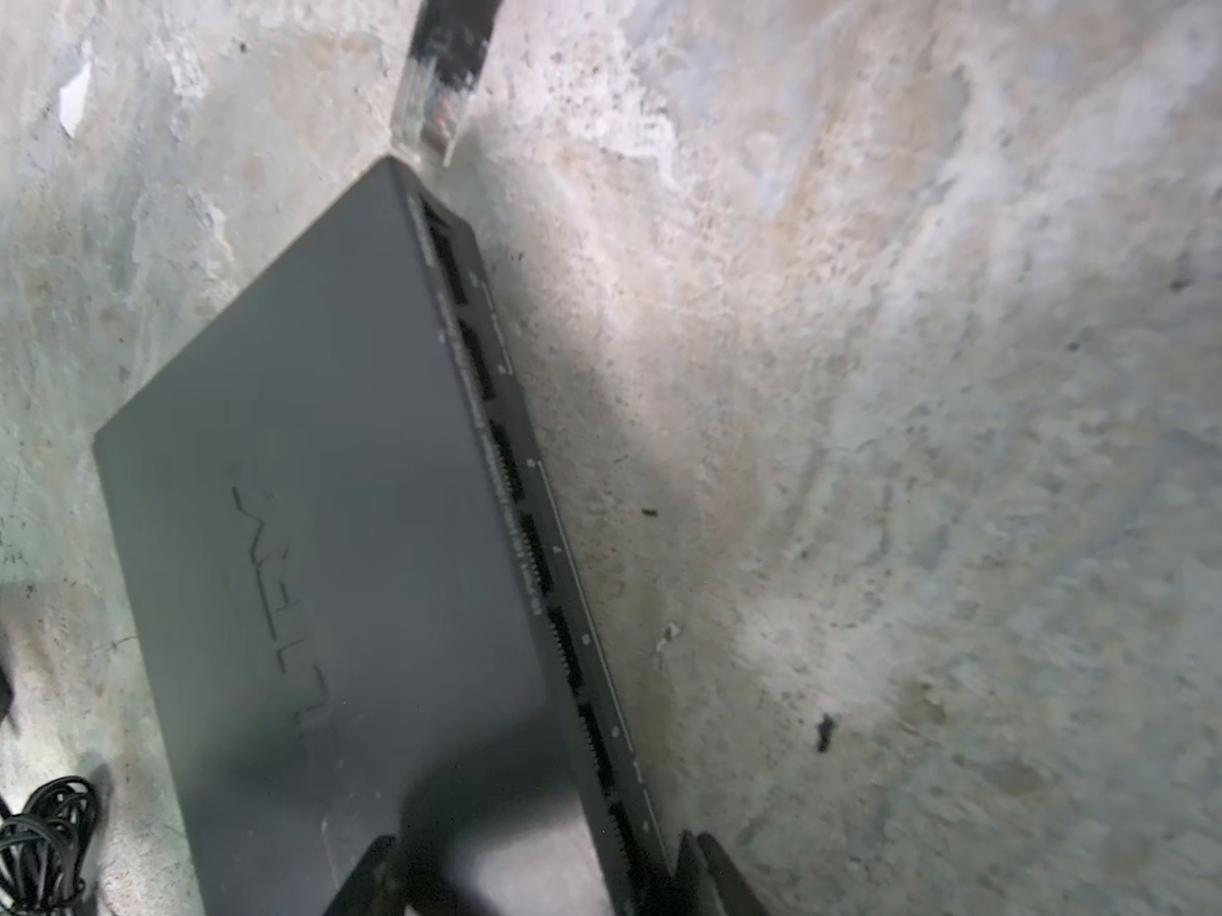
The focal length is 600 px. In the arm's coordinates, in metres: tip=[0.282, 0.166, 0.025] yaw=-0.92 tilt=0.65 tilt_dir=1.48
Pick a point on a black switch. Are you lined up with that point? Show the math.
Black switch: pixel (326, 554)
Going straight down, the gripper lands at: (533, 869)
Offset right in the image ≈ -0.033 m
Offset up in the image ≈ 0.045 m
Image right, in the arm's axes = (cos(yaw), sin(yaw)) = (cos(-0.92), sin(-0.92)) = (0.606, -0.796)
Image up, in the arm's axes = (-sin(yaw), cos(yaw)) = (0.796, 0.606)
Move = offset right * image right + offset up * image up = -0.033 * (0.606, -0.796) + 0.045 * (0.796, 0.606) = (0.016, 0.054) m
Goal = tip + move = (0.282, 0.166) + (0.016, 0.054) = (0.298, 0.220) m
Length of the move = sqrt(0.016^2 + 0.054^2) = 0.056 m
Lined up (within 0.02 m)? 0.056 >= 0.02, so no
